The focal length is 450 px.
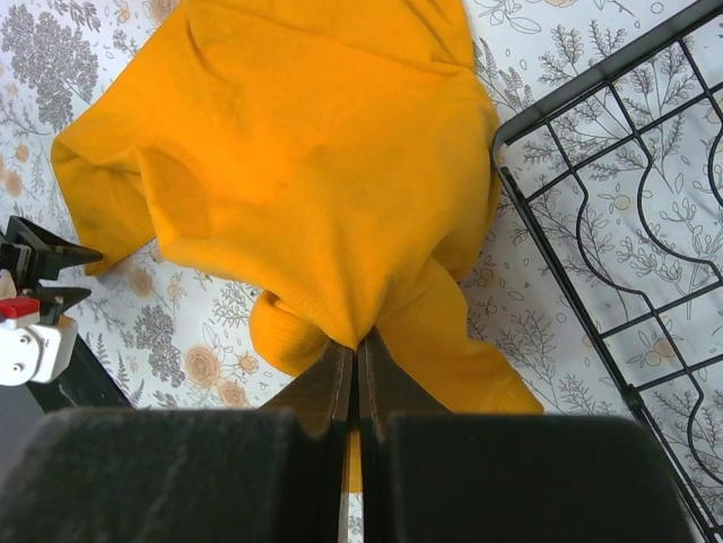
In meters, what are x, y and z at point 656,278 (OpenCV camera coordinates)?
(0.180, 0.001, 0.269)

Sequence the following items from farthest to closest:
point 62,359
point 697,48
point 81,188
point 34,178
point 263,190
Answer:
point 34,178 > point 81,188 > point 263,190 > point 62,359 > point 697,48

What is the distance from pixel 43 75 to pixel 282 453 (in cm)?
57.7

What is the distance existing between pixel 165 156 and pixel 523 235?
11.78 inches

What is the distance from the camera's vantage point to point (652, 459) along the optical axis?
32 mm

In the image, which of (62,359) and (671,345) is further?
(62,359)

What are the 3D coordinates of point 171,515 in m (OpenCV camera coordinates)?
(-0.013, 0.016, 0.029)

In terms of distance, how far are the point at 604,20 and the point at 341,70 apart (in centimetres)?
17.2

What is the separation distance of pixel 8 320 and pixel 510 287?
0.321m

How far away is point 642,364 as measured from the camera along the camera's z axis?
0.278 meters

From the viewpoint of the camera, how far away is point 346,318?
0.409ft

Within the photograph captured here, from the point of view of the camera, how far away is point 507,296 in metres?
0.305

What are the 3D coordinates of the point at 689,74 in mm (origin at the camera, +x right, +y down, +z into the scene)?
(186, -115, 250)

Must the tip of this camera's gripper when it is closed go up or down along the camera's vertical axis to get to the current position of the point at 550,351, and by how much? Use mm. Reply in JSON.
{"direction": "down", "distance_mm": 31}

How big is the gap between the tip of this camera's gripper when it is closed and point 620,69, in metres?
0.203

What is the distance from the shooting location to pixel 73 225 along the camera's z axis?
0.448 meters

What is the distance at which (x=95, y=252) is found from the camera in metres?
0.424

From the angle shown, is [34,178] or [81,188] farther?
[34,178]

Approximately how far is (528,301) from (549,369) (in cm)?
4.8

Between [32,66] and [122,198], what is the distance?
0.189 m

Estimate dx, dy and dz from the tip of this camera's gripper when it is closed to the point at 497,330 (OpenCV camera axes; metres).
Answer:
(0.096, 0.019, 0.161)

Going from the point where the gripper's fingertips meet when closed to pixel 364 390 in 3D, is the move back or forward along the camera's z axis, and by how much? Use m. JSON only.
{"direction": "back", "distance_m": 0.060}

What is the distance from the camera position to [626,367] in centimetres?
28.2

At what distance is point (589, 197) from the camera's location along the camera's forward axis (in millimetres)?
278

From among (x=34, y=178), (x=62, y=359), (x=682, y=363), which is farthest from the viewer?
(x=34, y=178)

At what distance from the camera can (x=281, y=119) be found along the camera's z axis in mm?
345

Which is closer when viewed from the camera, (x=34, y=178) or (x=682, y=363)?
(x=682, y=363)
